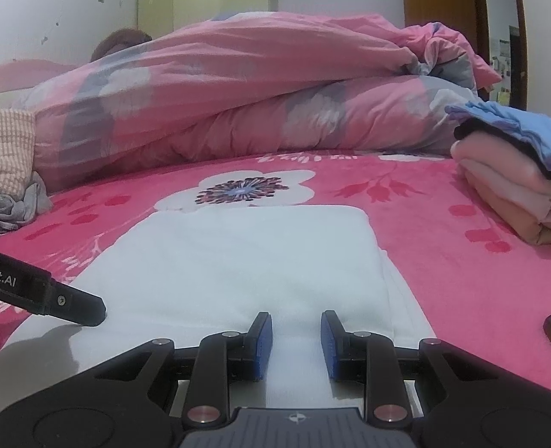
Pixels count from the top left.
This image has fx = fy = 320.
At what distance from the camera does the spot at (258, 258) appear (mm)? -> 189
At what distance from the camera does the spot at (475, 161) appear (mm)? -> 403
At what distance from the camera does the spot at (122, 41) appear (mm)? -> 1145
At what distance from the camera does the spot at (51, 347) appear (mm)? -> 122
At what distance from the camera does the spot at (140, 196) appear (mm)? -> 535
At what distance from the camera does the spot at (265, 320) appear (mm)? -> 115
